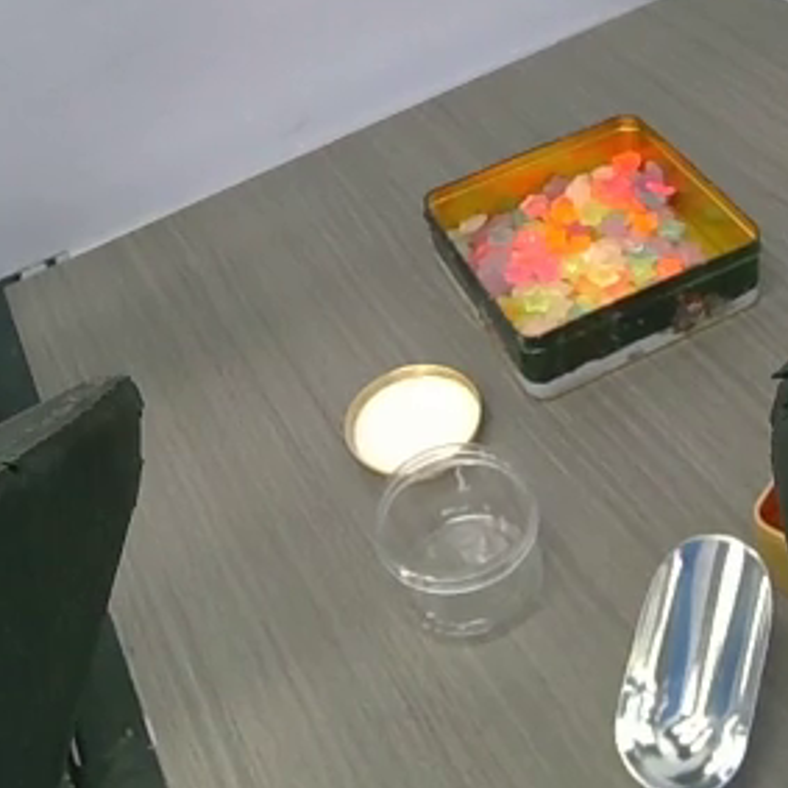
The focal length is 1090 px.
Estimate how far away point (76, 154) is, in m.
0.899
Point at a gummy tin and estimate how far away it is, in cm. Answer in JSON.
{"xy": [594, 343], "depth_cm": 66.4}
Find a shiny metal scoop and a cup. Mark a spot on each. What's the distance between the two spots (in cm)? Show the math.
Shiny metal scoop: at (694, 666), depth: about 48.7 cm
Cup: at (458, 524), depth: about 61.3 cm
Offset in the image plane: about 11.3 cm
Depth offset = 61.3 - 48.7 = 12.6 cm
Straight-line distance = sqrt(offset in the image plane^2 + depth offset^2) = sqrt(11.3^2 + 12.6^2) = 16.9 cm
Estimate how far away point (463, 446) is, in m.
0.602
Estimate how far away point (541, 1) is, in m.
1.031
